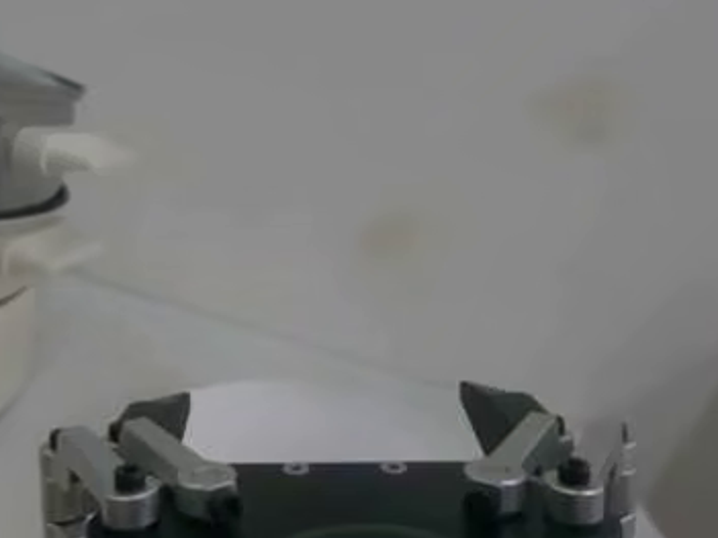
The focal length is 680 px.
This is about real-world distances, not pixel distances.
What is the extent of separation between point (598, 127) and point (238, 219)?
370mm

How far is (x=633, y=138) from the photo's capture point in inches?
26.73

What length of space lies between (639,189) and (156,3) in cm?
52.1

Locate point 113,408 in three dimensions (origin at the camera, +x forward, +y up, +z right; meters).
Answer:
(0.481, -0.101, -0.180)

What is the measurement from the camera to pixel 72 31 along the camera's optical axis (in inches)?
26.44

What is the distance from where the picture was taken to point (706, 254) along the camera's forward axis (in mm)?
705

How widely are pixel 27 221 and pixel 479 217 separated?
45.6 cm

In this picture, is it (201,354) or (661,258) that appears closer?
(201,354)

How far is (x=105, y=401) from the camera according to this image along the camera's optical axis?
486 mm

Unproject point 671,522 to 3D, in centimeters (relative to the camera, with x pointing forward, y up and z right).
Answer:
(77.1, -27.5, 33.8)

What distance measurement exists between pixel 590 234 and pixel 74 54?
56.3 cm

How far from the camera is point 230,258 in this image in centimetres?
70.5

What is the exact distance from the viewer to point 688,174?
0.688m

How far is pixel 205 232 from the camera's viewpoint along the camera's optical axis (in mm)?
699

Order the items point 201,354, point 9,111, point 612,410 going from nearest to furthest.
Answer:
point 9,111 → point 201,354 → point 612,410

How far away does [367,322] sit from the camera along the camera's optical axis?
28.38 inches

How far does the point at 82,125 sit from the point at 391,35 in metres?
0.333

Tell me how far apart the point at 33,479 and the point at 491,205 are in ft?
1.598

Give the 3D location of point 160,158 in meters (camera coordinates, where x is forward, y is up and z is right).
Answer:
(0.684, 0.115, -0.207)

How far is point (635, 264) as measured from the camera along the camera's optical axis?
708 millimetres

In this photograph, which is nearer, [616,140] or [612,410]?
[616,140]

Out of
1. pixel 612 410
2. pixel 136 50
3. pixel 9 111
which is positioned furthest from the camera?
pixel 612 410
